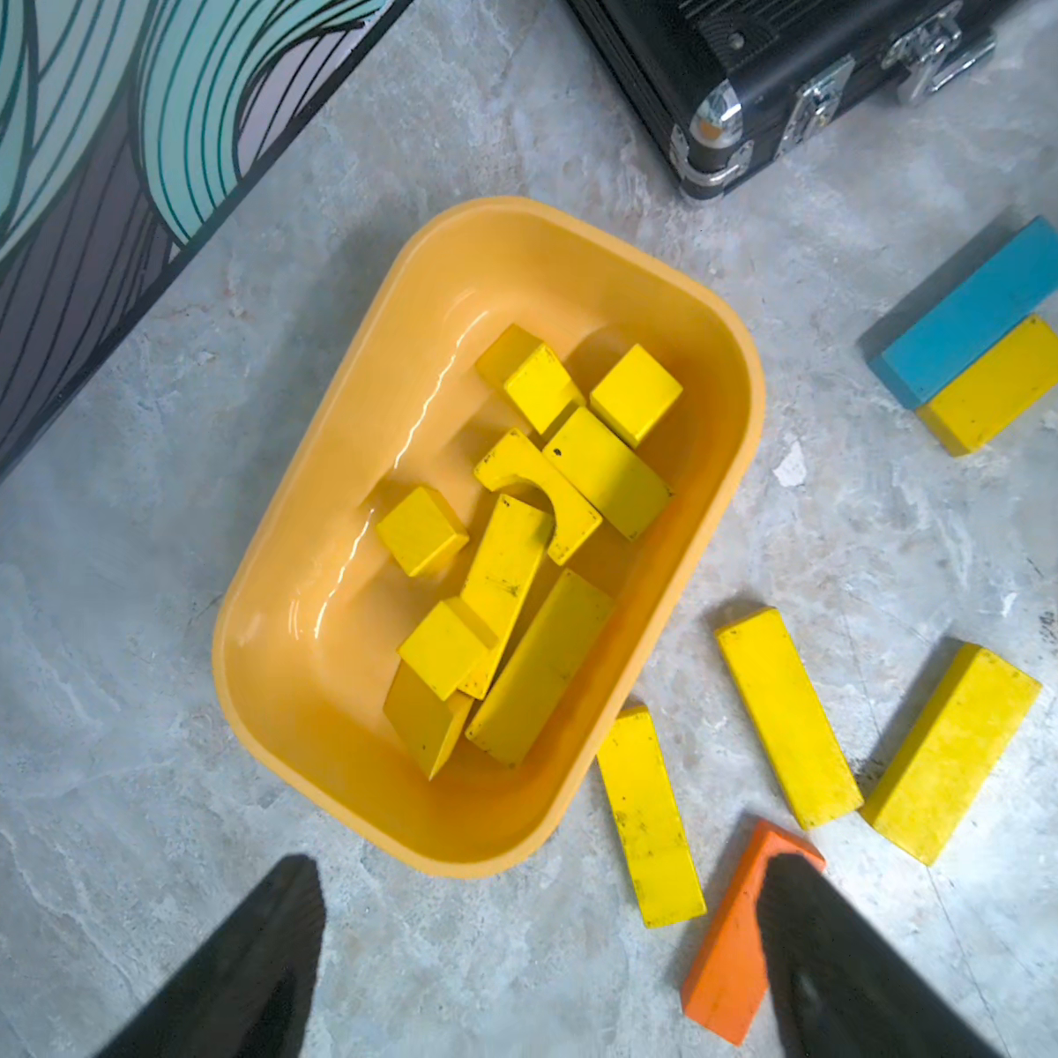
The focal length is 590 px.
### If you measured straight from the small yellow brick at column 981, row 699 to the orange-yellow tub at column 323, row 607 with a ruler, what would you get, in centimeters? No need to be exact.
31

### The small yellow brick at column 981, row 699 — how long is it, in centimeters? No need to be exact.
9

